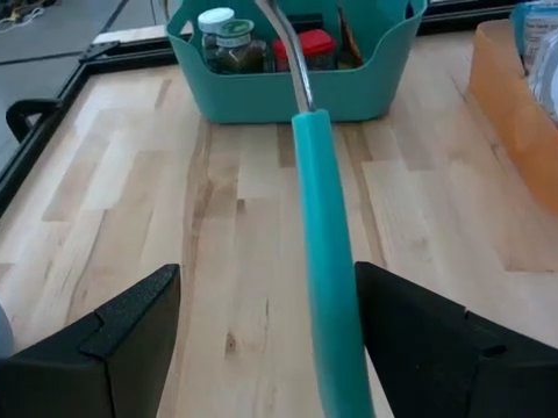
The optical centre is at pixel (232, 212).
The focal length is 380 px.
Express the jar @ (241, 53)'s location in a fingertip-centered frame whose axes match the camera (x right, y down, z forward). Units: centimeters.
(0.0, -19.9, 31.5)
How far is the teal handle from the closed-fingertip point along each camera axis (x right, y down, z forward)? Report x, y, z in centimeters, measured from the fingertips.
(1.3, 0.1, -2.4)
